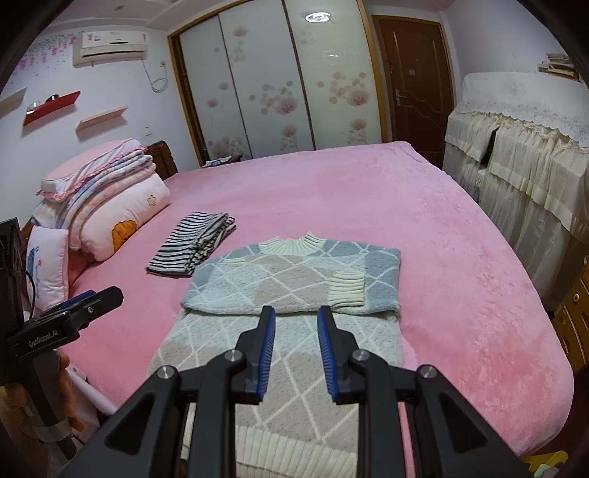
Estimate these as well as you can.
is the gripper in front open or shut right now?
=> it's open, with a clear gap between the two blue-tipped fingers.
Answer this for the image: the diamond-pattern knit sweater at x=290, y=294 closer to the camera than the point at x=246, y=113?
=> yes
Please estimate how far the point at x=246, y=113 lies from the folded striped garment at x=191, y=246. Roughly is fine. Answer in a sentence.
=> The estimated distance from the folded striped garment at x=191, y=246 to the point at x=246, y=113 is 2070 millimetres.
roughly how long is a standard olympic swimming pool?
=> 50 metres
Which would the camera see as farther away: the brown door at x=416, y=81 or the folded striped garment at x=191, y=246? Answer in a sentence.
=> Of the brown door at x=416, y=81 and the folded striped garment at x=191, y=246, the one sitting further away is the brown door.
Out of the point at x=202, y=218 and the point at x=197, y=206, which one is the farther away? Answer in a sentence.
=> Comparing how far the point at x=202, y=218 and the point at x=197, y=206 are from the camera, the farther is the point at x=197, y=206.
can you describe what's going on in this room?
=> it's a bedroom with a big pink-covered bed, and a partly folded patterned sweater and a striped garment are lying on it. bedding and pillows are piled on the left, with a floral sliding wardrobe and a brown door at the back. black gripper arms reach in from the bottom of the view.
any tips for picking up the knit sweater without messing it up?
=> grip a thick layer of the knit gently and lift slowly so it doesn't stretch or snag.
